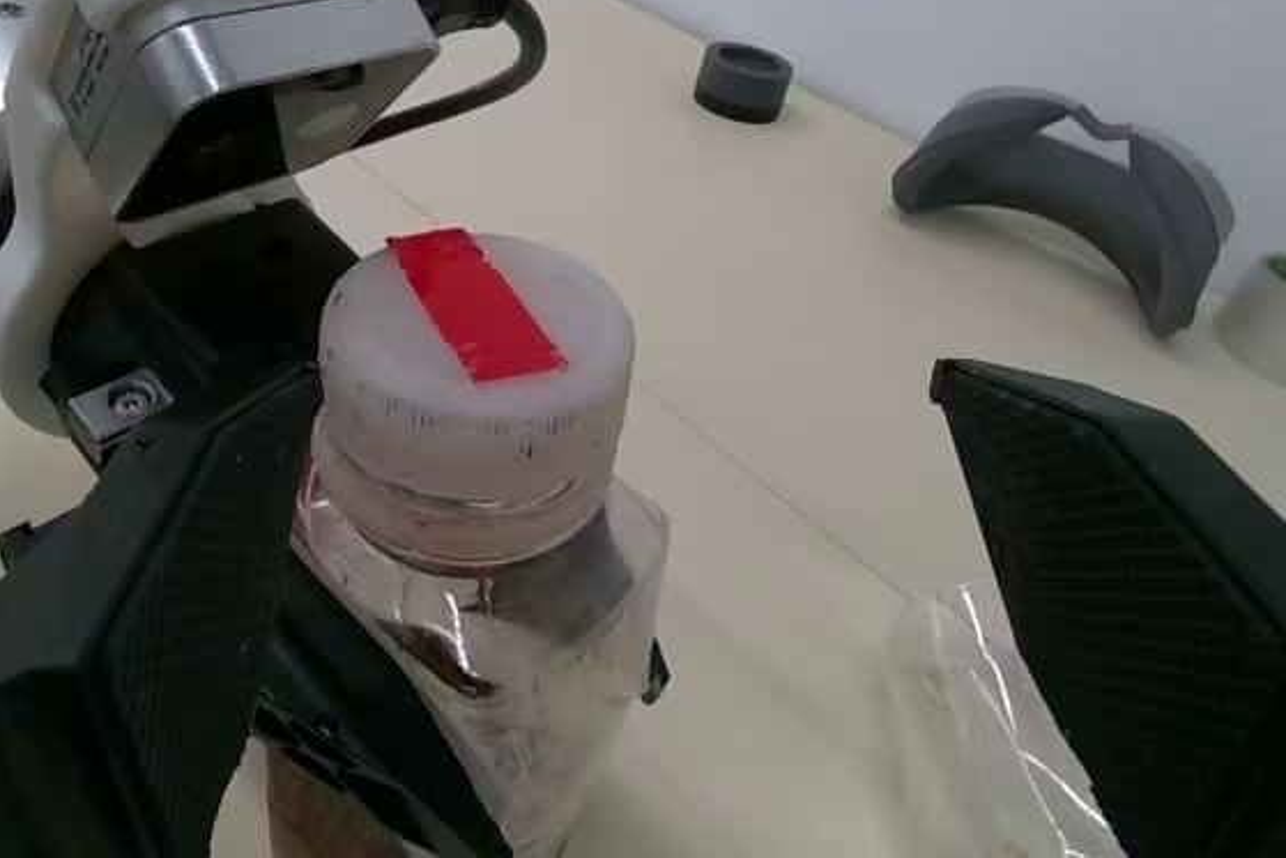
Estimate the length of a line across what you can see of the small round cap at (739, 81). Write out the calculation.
True size ≈ 6.2 cm
Opposite edges: (702, 71), (786, 95)
Size in the image = √((786 − 702)² + (95 − 71)²) = 87 px
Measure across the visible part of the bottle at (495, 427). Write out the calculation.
True size ≈ 6.4 cm
Opposite edges: (451, 744), (521, 243)
Size in the image = √((521 − 451)² + (744 − 243)²) = 506 px
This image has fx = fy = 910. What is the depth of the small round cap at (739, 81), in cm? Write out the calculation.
Depth = focal length × true size ÷ size in the image = 910 × 6.2 ÷ 87 = 64.9 cm
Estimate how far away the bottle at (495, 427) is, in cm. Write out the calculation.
Depth = focal length × true size ÷ size in the image = 910 × 6.4 ÷ 506 = 11.5 cm
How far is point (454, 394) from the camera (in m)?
0.098
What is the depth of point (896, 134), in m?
0.685
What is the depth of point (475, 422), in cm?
9.7
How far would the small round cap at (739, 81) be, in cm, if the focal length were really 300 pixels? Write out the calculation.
Depth = focal length × true size ÷ size in the image = 300 × 6.2 ÷ 87 = 21.4 cm
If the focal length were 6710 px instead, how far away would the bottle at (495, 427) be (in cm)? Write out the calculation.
Depth = focal length × true size ÷ size in the image = 6710 × 6.4 ÷ 506 = 84.9 cm
